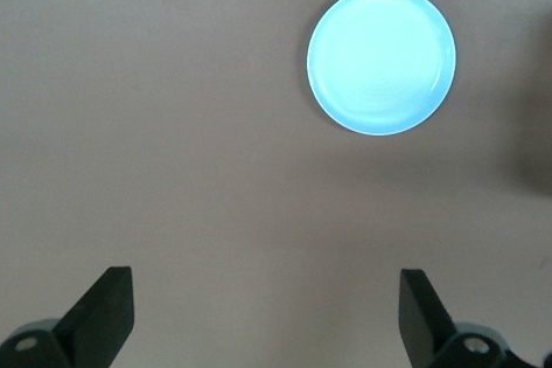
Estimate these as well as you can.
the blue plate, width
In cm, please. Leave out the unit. 18.5
